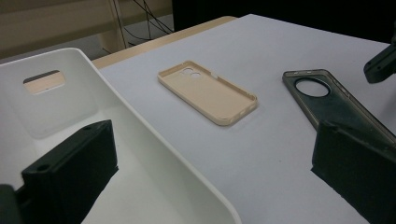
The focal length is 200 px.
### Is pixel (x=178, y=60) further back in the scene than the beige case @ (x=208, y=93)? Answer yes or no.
Yes

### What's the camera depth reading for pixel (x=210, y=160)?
0.228 m

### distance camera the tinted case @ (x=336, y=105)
0.294 m

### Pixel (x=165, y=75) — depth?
0.366 m

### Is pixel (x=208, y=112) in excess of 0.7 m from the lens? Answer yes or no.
No

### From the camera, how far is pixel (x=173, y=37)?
0.565 m

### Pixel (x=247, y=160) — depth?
0.227 m

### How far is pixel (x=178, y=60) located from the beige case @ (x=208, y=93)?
0.135 m

